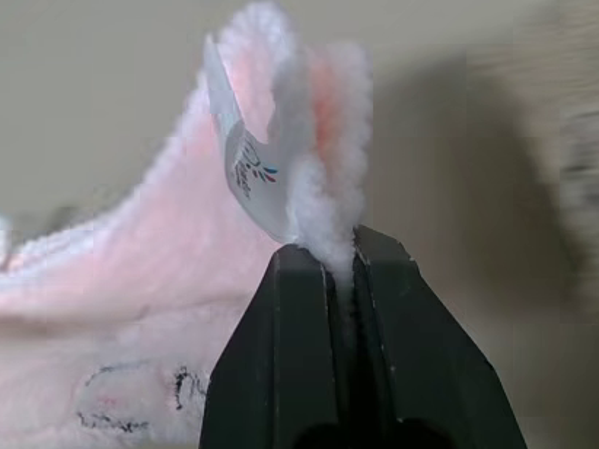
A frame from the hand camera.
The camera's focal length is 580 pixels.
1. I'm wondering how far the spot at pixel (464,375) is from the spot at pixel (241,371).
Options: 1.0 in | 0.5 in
1.0 in
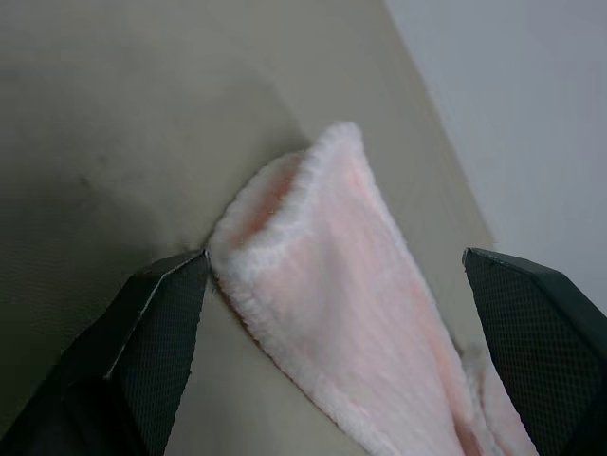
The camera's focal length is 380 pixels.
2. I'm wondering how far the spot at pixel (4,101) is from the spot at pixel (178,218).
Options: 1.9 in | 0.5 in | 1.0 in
1.9 in
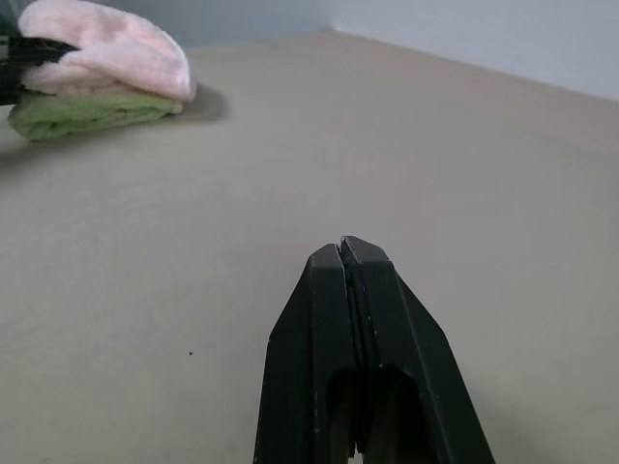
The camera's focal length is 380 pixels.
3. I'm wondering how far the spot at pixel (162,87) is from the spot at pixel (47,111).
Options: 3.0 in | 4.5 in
4.5 in
